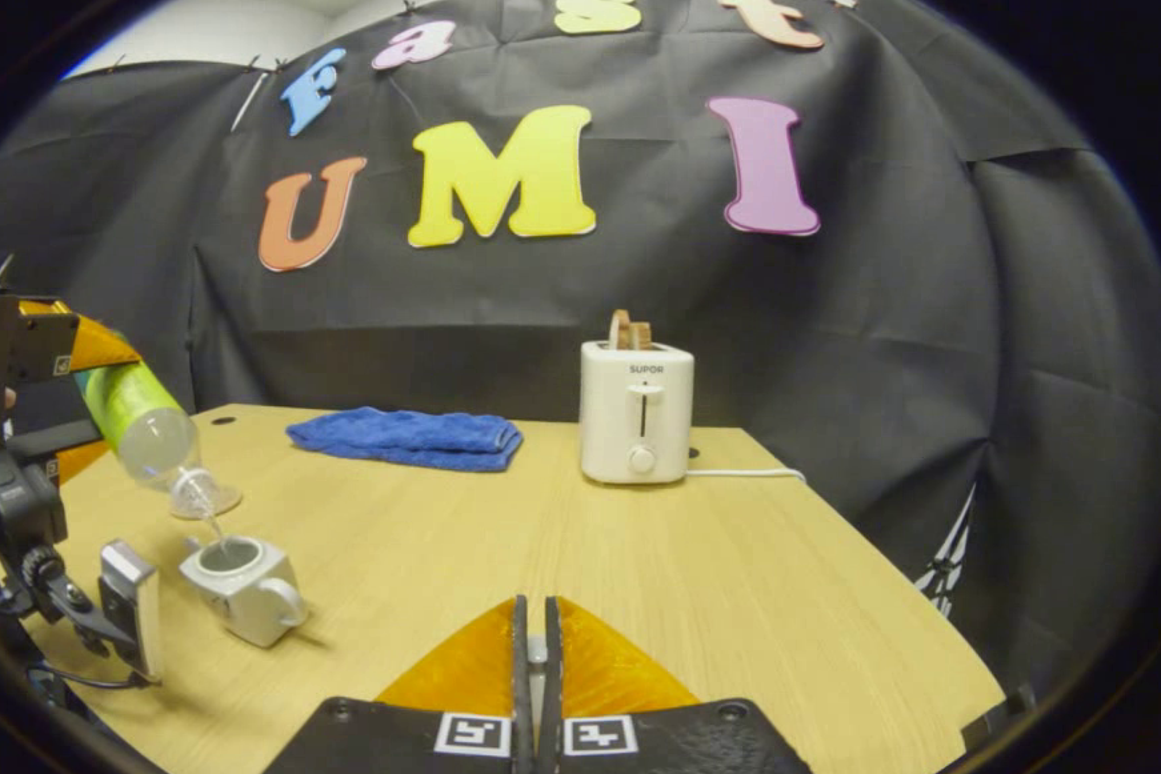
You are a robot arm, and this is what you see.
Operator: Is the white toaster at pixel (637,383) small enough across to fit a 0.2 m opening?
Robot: Yes.
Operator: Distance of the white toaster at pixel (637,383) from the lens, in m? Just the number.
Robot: 0.441
